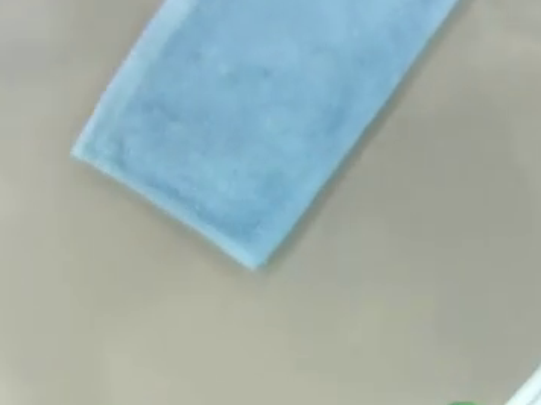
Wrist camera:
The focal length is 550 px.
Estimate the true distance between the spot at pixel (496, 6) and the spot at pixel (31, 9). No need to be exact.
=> 0.37 metres
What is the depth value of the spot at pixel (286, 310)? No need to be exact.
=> 0.41 metres
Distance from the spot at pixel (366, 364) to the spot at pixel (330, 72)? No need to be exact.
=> 0.23 metres
